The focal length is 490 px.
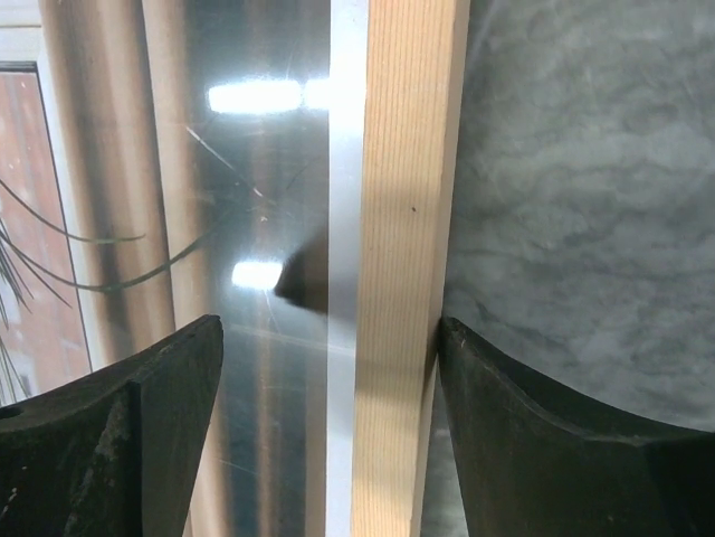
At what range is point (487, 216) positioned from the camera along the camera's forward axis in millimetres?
138

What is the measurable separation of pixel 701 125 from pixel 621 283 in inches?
1.66

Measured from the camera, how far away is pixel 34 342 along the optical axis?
0.731 feet

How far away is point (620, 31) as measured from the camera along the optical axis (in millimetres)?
114

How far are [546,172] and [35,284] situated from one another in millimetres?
211

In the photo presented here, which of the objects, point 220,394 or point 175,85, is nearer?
point 175,85

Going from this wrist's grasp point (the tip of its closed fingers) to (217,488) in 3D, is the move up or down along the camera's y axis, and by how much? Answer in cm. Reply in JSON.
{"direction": "down", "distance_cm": 7.8}

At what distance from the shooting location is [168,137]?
160 mm

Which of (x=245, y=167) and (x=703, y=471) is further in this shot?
(x=245, y=167)

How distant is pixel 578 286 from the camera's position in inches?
5.33

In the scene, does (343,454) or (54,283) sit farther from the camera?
(54,283)

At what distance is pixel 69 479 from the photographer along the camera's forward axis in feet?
0.221

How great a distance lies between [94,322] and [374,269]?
13.9 centimetres

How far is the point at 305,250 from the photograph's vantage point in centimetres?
15.6

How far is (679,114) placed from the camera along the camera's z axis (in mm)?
115

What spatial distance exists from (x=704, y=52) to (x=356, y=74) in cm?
8.2

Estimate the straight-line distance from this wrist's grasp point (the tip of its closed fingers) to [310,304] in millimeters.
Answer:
16

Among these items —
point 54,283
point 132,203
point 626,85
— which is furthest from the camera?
point 54,283

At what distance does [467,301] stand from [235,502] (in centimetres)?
13.9

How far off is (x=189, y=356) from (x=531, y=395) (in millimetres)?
77

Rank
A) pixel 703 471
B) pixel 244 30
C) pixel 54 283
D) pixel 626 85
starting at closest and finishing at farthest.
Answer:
pixel 703 471
pixel 626 85
pixel 244 30
pixel 54 283

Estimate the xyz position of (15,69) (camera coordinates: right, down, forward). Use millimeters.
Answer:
(-127, -73, 174)

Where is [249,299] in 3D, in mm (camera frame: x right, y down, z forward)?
(-38, 11, 170)

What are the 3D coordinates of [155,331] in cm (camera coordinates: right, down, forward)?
(-8.1, 2.5, 19.1)

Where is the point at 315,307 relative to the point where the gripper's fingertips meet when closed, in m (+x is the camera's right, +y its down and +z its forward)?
(-0.005, -0.005, 0.013)

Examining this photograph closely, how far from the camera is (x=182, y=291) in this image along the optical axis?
7.07 inches

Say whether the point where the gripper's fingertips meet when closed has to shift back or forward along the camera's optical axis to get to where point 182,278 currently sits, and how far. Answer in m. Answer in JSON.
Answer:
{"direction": "forward", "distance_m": 0.028}
